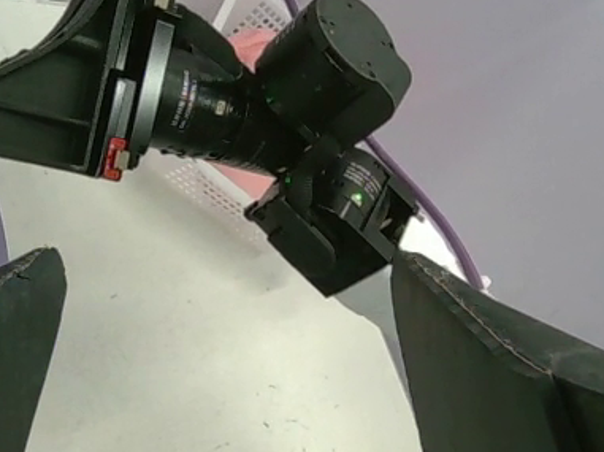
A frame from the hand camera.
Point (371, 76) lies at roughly 12 in from the camera.
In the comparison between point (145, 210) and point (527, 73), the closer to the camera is point (145, 210).
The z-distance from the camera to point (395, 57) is 13 in.
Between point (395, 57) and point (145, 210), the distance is 18 in.
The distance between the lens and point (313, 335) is 33 in.
